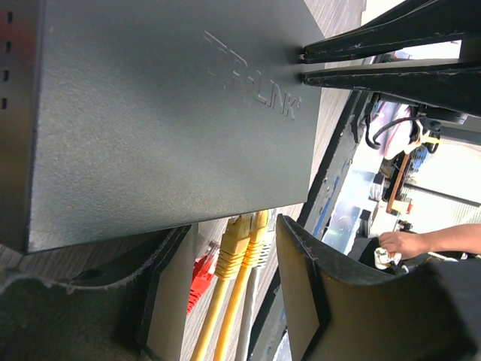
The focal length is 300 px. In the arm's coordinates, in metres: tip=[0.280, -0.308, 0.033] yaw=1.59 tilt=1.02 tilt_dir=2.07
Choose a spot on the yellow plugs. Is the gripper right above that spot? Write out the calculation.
Yellow plugs: at (242, 255)
Where the gripper would land: (234, 218)
Offset right in the picture ≈ -0.006 m (measured parallel to the ground, though from here the point appears right of the landing spot)
Offset up in the picture ≈ -0.015 m
Picture right, in the arm's axes = (cos(yaw), sin(yaw)) = (cos(1.59), sin(1.59)) = (-0.019, 1.000)
Picture up, in the arm's axes = (-sin(yaw), cos(yaw)) = (-1.000, -0.019)
Move = offset right × picture right + offset up × picture up = -0.006 × (-0.019, 1.000) + (-0.015) × (-1.000, -0.019) = (0.015, -0.006) m
Target = tip + move = (0.280, -0.308) + (0.015, -0.006) = (0.295, -0.314) m
Length of the move = √(0.015² + (-0.006)²) = 0.016 m
Lined up (within 0.02 m)? 0.016 < 0.02, so yes
